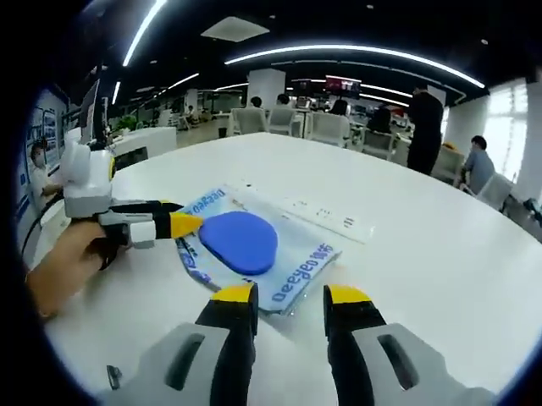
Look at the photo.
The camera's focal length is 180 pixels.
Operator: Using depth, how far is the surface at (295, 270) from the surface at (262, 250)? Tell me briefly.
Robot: Estimated: 4.3 cm.
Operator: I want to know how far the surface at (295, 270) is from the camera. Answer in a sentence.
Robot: Its depth is about 16.9 cm.
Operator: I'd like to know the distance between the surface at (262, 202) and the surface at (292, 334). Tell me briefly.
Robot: About 19.6 cm, straight-line.
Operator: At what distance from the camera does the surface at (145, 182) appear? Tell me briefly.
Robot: Maybe 36.0 cm.
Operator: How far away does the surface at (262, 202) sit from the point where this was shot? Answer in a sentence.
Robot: It's about 27.7 cm away.
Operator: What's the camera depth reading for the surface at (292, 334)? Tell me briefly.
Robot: 12.4 cm from the camera.
